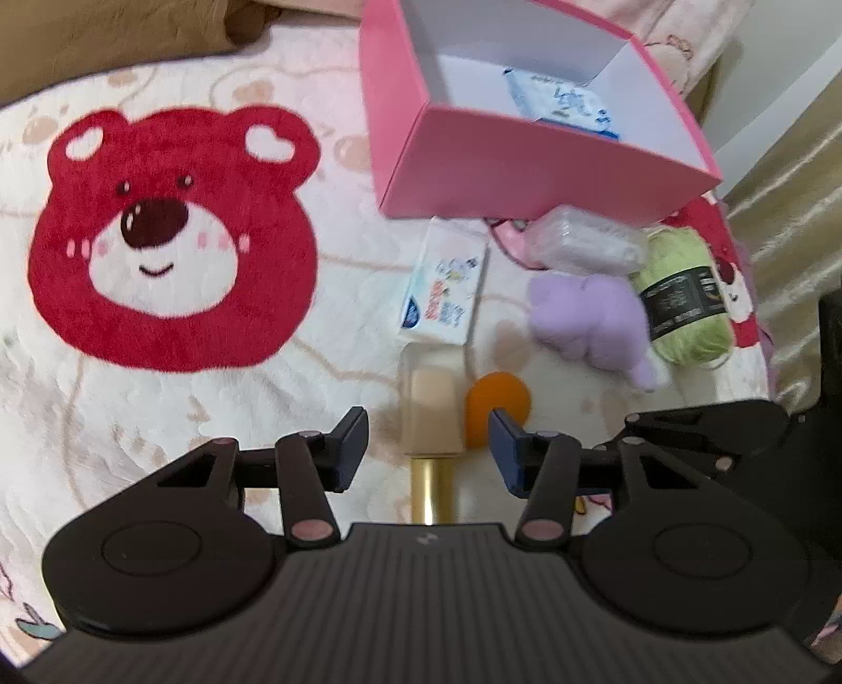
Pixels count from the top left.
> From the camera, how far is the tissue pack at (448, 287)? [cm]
24.3 cm
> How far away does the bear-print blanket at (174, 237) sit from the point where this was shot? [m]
0.209 m
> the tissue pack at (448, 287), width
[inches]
1.7 in
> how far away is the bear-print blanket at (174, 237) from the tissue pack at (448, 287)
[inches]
7.1 in
